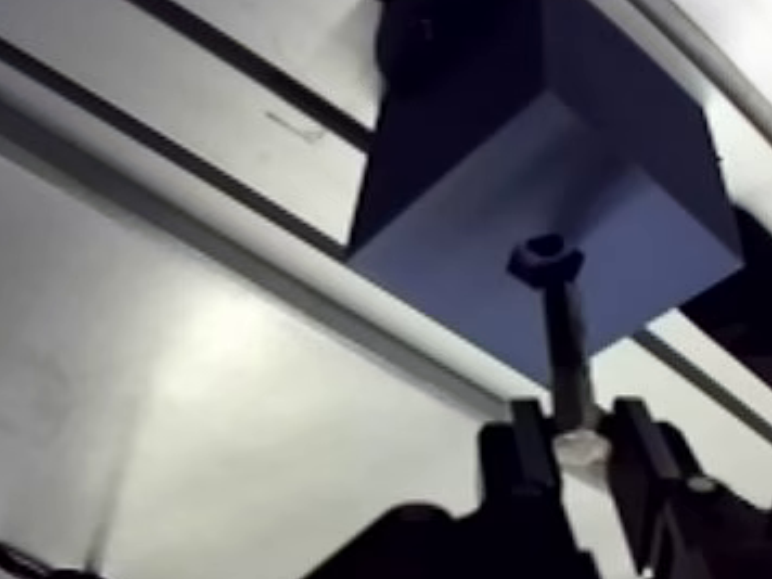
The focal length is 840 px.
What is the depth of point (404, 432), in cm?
38.7
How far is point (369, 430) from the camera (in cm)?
38.7
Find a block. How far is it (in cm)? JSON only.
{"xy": [545, 159], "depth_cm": 18.5}
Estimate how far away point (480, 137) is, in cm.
18.5
